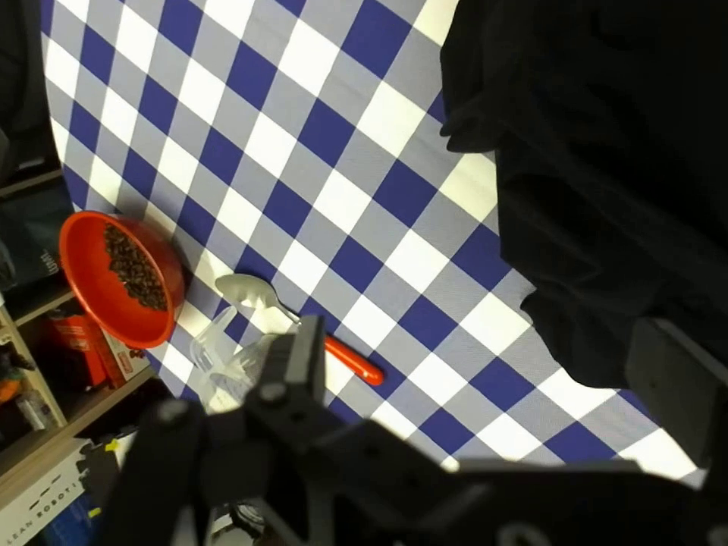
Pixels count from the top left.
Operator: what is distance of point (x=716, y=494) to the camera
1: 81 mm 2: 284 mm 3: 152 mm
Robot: 1
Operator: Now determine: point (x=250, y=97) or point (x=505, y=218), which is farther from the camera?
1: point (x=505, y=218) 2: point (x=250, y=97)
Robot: 2
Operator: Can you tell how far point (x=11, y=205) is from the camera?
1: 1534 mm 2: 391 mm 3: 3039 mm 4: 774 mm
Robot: 1
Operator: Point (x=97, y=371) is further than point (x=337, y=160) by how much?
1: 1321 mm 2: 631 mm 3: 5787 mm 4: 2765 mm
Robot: 1
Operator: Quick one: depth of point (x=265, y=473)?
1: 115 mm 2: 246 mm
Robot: 1
